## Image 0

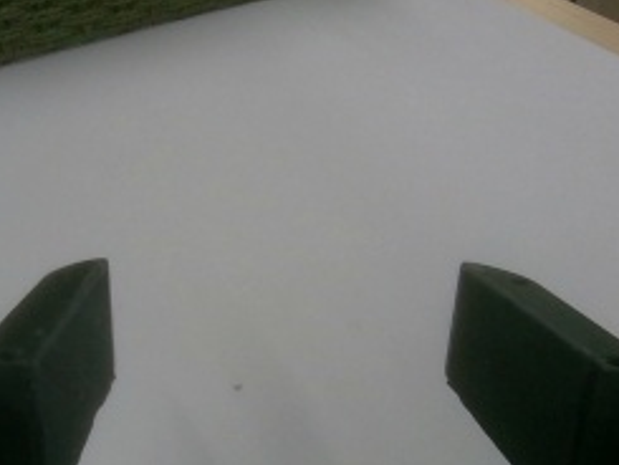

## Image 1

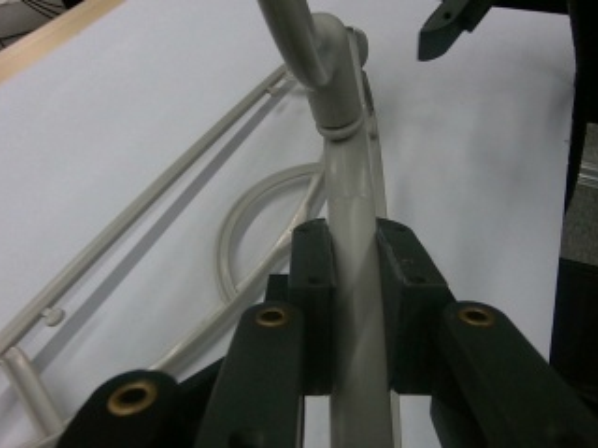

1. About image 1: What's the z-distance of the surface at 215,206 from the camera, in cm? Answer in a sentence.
The depth of the surface at 215,206 is 29 centimetres.
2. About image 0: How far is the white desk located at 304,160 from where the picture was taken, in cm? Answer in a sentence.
The white desk located at 304,160 lies at roughly 30 centimetres from the camera.
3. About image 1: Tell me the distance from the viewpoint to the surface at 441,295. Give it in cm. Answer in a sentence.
Looking through the camera, the surface at 441,295 is about 7 centimetres away.
